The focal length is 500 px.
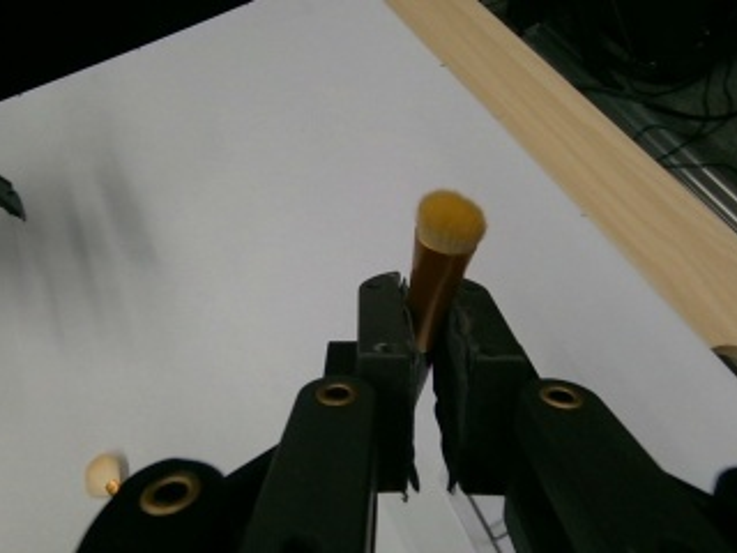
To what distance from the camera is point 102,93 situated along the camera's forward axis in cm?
49.1

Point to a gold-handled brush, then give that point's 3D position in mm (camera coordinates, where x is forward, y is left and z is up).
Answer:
[443,270], at (79, -12, 1)

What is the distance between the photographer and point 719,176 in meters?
1.240

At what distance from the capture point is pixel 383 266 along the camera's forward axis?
37.2 cm

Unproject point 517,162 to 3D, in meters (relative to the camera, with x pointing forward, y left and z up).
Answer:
(0.406, -0.121, 0.093)

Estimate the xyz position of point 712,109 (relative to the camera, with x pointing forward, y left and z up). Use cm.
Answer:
(133.8, -92.7, 45.0)

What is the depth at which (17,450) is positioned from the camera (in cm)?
33.4

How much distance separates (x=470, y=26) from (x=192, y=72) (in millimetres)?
290

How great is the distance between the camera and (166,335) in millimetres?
363

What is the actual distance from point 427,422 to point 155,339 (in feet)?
0.664

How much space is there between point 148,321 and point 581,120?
0.405 m

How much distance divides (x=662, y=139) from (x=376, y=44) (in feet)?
3.704

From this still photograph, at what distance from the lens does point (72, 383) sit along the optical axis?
353 millimetres

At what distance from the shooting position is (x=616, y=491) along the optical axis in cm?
5.4

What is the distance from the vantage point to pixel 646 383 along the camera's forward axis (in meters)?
0.317

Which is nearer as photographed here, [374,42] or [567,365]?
[567,365]

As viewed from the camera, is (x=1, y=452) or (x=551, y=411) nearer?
(x=551, y=411)
